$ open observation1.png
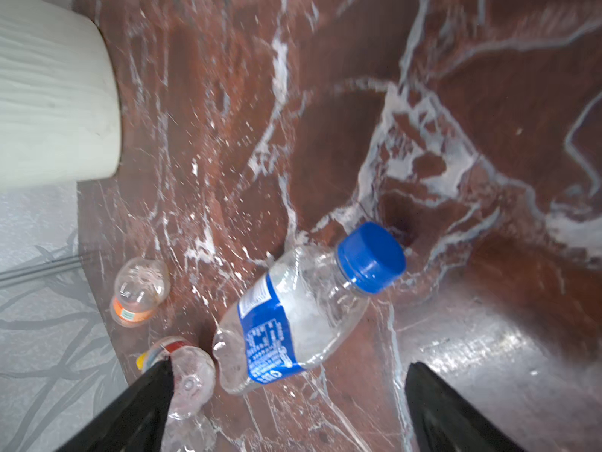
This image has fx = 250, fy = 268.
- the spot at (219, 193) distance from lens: 234 millimetres
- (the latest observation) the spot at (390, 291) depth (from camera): 150 millimetres
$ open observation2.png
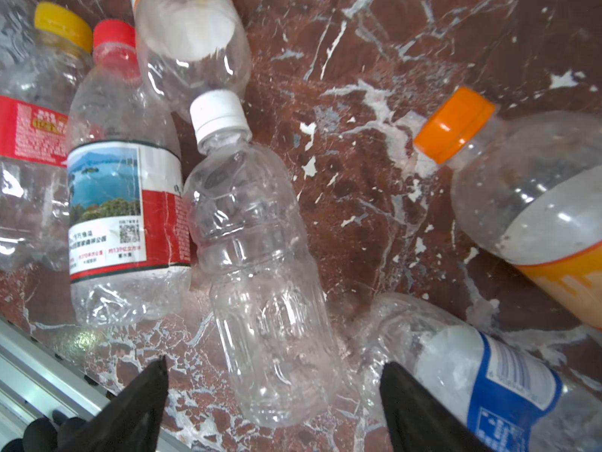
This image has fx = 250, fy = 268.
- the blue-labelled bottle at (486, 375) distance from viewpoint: 128 millimetres
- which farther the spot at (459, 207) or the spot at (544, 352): the spot at (544, 352)
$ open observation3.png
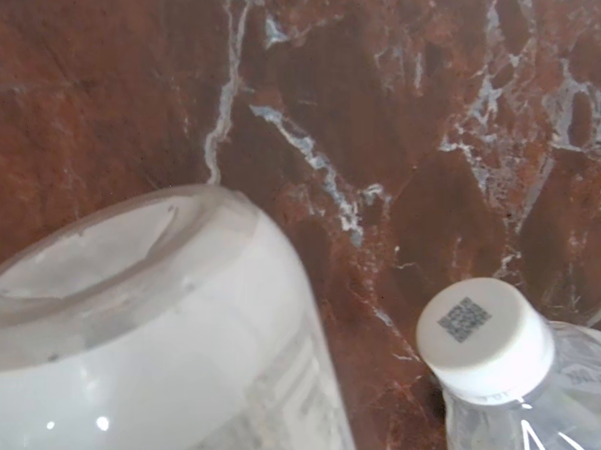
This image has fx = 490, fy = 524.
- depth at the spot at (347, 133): 160 millimetres
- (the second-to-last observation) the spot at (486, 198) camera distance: 124 millimetres
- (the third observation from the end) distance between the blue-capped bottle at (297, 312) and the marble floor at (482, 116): 128 millimetres
